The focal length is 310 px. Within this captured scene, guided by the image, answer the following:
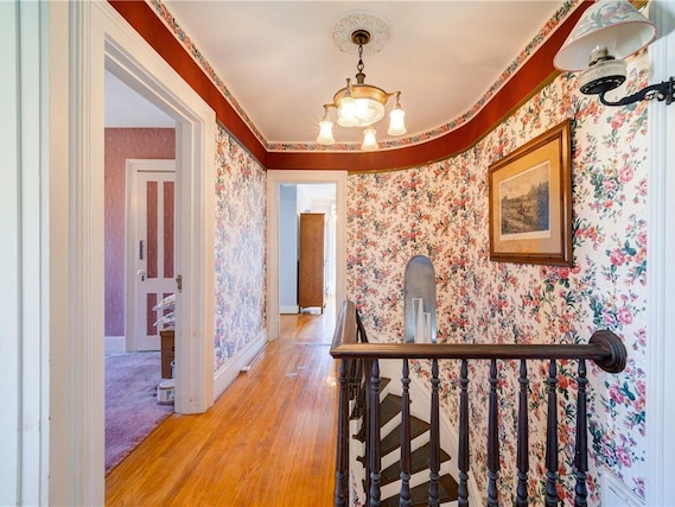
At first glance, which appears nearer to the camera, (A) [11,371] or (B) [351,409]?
(A) [11,371]

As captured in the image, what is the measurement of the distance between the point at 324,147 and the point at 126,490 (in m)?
3.25

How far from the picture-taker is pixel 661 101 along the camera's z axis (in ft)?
2.87

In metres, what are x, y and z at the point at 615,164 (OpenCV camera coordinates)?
(1.05, -0.33, 1.11)

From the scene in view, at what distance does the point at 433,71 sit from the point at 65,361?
97.8 inches

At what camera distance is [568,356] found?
3.41 ft

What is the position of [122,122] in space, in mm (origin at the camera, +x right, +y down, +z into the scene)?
(-2224, -1361, 3345)

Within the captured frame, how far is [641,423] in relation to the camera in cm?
98

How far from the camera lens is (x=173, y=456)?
5.76ft

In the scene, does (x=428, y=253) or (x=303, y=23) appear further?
(x=428, y=253)

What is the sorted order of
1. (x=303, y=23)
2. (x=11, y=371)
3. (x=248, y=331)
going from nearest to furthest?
(x=11, y=371), (x=303, y=23), (x=248, y=331)

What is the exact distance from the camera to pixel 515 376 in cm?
174

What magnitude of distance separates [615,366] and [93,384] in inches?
75.7

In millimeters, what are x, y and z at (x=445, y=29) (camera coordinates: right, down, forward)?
(604, -1243, 1685)

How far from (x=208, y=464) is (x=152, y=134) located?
130 inches

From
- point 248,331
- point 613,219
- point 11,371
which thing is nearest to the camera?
point 11,371

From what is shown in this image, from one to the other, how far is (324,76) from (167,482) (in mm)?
2582

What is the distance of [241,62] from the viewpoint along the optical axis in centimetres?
209

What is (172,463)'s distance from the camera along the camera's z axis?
5.59 feet

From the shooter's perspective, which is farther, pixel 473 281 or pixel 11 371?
pixel 473 281

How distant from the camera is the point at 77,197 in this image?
1.14m

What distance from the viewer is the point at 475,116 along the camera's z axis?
2.51 metres

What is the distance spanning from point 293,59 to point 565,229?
1.87 meters
